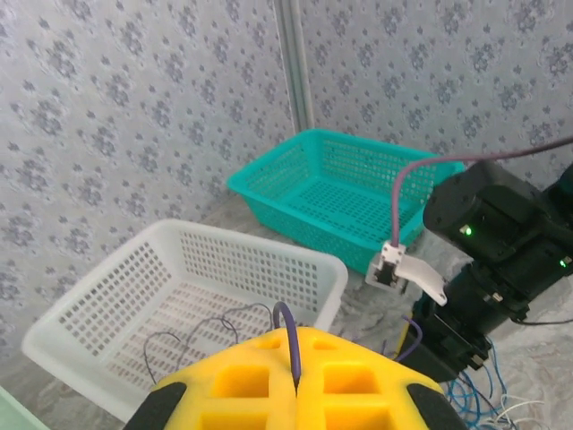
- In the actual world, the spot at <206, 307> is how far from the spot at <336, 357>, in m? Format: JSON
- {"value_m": 0.510}
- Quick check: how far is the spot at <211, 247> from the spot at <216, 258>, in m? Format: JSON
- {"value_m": 0.019}
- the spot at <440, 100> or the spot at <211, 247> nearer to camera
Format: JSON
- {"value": "spot at <211, 247>"}
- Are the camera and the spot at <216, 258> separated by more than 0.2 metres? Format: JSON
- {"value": true}
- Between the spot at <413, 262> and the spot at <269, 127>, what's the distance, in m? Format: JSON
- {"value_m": 0.616}
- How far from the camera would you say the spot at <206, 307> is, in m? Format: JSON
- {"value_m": 0.549}
